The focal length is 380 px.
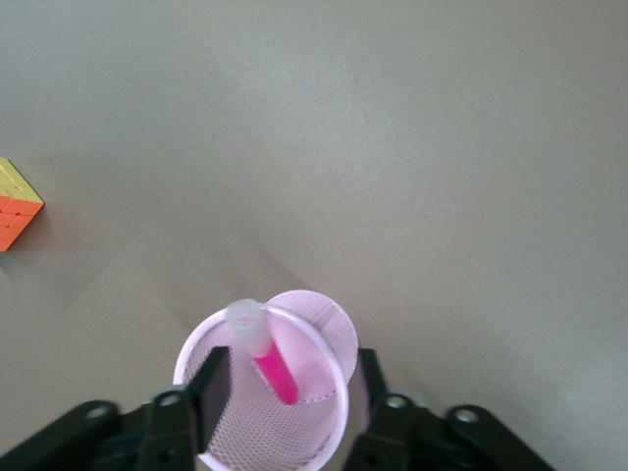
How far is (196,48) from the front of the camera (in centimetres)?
29.8

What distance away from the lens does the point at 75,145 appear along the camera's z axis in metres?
0.320

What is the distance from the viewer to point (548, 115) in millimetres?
246

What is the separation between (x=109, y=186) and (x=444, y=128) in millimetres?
266

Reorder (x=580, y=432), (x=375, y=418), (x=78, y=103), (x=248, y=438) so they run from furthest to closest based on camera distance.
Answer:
(x=78, y=103) > (x=580, y=432) > (x=248, y=438) > (x=375, y=418)

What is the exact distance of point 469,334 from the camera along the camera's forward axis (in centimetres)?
25.4

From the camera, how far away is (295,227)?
0.917 ft

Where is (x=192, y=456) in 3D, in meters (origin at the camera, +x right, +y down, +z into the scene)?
(-0.028, 0.049, 0.085)

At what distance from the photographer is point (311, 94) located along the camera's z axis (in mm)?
279

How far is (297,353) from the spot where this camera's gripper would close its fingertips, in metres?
0.103

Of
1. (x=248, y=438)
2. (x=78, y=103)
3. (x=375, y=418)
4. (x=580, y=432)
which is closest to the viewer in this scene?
(x=375, y=418)

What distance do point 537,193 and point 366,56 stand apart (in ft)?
0.493

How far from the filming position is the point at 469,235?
25.5 centimetres

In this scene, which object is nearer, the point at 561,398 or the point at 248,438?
the point at 248,438

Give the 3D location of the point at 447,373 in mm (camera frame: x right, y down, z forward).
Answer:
(89, 91, 256)

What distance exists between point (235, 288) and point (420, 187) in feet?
0.506

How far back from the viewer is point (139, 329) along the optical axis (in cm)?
30.4

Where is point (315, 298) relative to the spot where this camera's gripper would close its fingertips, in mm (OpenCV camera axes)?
(10, -22, 98)

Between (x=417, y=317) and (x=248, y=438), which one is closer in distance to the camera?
(x=248, y=438)

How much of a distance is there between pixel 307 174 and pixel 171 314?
0.153m

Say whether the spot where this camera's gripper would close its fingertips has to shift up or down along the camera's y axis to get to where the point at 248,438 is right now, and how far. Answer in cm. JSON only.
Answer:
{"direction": "down", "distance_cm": 5.1}

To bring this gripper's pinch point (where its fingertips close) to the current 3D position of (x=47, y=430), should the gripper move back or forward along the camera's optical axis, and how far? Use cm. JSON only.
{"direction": "back", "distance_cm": 6.4}

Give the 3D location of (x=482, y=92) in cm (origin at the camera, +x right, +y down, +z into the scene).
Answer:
(11.2, -9.9, 25.4)

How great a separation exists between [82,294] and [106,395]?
8.5 cm

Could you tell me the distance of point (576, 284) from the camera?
24.1 cm

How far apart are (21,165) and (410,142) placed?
33.1cm
